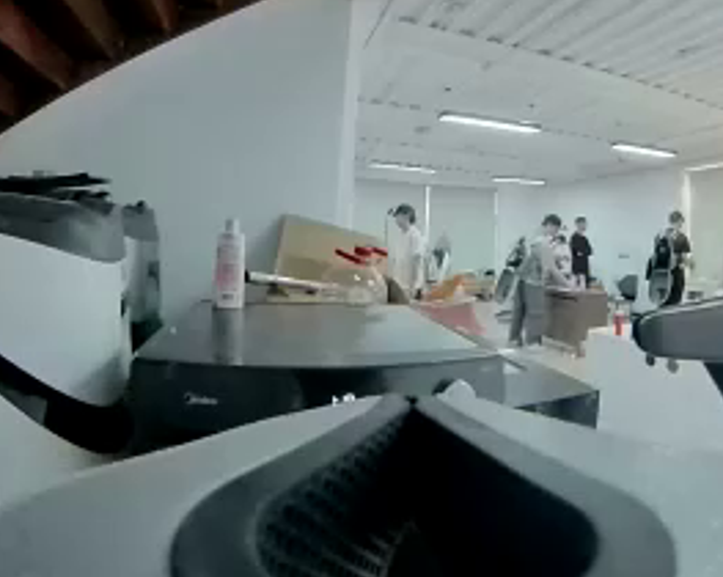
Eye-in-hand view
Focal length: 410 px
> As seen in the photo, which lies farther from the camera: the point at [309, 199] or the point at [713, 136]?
The point at [713, 136]
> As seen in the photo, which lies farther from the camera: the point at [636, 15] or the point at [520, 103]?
The point at [520, 103]
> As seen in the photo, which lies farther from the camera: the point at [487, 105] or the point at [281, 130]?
The point at [487, 105]
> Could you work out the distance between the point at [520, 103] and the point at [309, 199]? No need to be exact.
About 3.1 meters
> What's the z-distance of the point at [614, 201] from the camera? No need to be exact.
About 4.6 meters
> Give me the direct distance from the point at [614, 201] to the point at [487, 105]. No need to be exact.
About 2.1 meters
